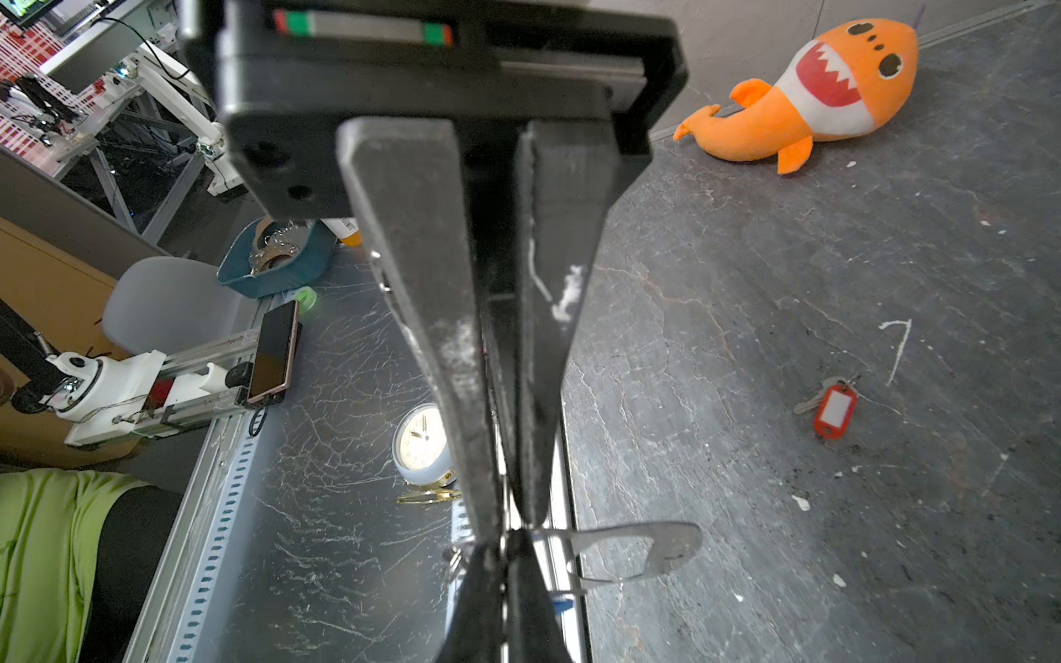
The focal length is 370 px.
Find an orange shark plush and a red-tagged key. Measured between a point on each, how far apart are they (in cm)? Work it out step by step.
Orange shark plush: at (845, 86), depth ≈ 40.0 cm
Red-tagged key: at (841, 396), depth ≈ 33.1 cm
Offset in the image plane ≈ 30.8 cm
Depth offset = 40.0 - 33.1 = 6.9 cm
Distance = sqrt(offset in the image plane^2 + depth offset^2) = sqrt(30.8^2 + 6.9^2) = 31.6 cm
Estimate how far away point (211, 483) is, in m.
0.554
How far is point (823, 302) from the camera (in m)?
0.378
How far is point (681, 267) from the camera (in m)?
0.454
